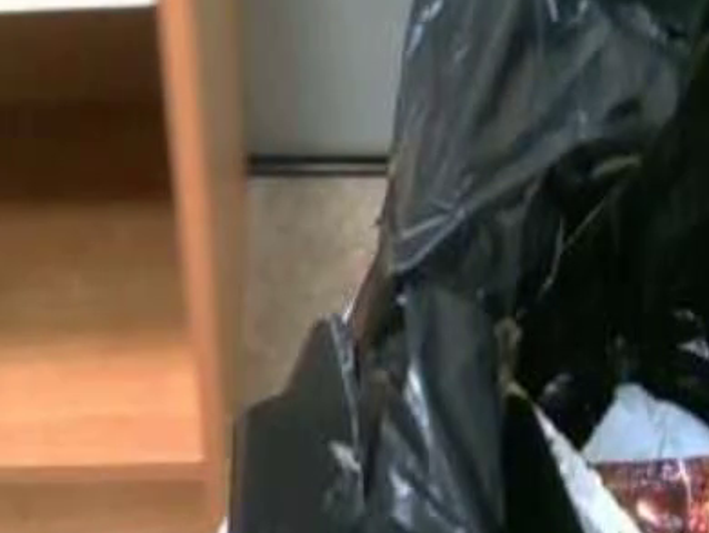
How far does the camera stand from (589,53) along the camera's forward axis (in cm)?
12.0

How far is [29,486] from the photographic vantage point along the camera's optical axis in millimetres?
502

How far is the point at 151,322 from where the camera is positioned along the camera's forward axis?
0.552m

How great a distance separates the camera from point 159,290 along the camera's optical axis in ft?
1.880

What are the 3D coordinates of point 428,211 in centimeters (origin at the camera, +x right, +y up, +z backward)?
(0.9, 0.5, -12.0)

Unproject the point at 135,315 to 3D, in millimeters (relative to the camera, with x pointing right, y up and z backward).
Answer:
(-140, -24, -556)

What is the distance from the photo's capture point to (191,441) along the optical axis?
49.4 centimetres

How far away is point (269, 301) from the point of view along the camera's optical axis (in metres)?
0.677

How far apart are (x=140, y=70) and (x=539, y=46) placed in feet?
2.032

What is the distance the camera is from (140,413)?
1.657ft

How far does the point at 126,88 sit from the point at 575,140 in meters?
0.632

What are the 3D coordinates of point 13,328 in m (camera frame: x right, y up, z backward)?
(-0.216, -0.029, -0.542)

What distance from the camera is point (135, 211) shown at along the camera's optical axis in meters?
0.624

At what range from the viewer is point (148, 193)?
2.089 ft

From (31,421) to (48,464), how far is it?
0.029 metres
